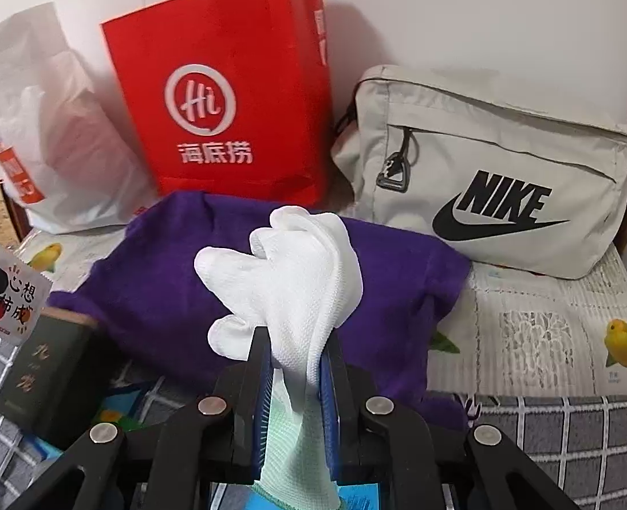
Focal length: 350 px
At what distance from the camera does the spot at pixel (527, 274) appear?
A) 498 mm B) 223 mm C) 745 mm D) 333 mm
D)
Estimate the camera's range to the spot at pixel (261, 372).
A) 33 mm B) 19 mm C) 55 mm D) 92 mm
D)
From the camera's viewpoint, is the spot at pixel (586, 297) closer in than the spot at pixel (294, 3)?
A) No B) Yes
A)
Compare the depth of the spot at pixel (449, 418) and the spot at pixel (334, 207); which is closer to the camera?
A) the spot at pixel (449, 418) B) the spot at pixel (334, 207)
A)
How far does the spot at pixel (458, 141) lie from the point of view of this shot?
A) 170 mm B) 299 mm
B)
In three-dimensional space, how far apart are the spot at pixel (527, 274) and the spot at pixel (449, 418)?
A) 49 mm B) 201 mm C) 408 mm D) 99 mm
B)
